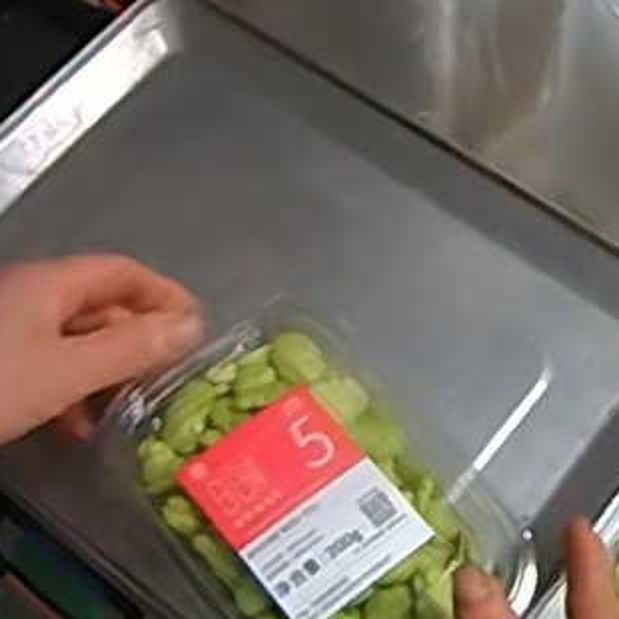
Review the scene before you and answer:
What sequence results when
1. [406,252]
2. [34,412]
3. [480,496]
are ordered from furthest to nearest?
[406,252] > [480,496] > [34,412]

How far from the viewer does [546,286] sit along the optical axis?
49.8 cm

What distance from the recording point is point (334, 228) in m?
0.535

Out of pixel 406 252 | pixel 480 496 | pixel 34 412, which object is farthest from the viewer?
pixel 406 252

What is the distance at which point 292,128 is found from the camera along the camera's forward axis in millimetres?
560

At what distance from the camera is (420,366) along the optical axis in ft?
1.619

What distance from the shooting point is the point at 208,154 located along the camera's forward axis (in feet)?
1.848

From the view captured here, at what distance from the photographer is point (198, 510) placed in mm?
440

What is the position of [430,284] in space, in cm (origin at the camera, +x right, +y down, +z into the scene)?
(5.3, -1.1, 51.1)

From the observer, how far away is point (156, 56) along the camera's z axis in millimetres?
584

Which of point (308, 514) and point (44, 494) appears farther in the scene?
point (44, 494)

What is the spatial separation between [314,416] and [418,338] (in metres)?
0.074

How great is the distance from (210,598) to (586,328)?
19.2cm

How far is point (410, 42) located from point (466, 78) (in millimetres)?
40

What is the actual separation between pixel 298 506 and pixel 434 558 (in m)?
0.054

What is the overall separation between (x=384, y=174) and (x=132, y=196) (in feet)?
0.388

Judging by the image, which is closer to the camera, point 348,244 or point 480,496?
point 480,496

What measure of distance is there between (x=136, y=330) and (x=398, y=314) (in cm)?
12.6

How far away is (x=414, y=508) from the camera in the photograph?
1.423 ft

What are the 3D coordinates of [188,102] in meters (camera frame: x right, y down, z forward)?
(-0.057, -0.099, 0.573)

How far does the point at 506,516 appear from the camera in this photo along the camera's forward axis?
17.95 inches

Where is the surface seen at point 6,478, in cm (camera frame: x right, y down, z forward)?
(-12.3, 7.0, 48.5)
